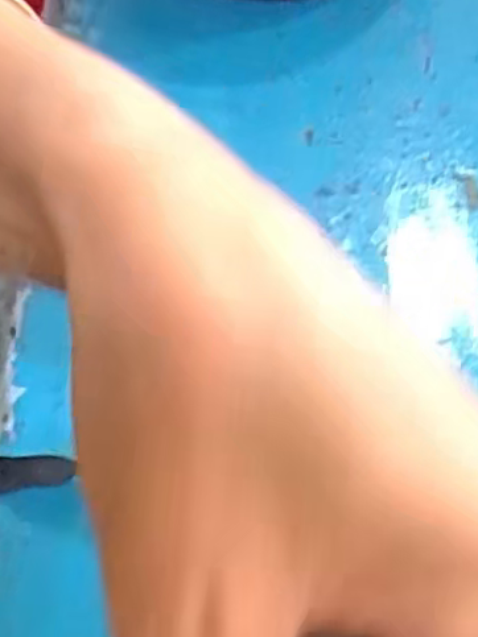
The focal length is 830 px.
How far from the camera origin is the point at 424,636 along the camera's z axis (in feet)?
0.36

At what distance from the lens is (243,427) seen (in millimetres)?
112

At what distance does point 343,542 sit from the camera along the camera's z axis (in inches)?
4.47

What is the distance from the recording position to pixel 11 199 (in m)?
0.16

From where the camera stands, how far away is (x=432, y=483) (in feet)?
0.37

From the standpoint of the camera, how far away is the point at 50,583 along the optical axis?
245 millimetres

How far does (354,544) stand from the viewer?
0.11 metres

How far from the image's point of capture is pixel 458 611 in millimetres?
108
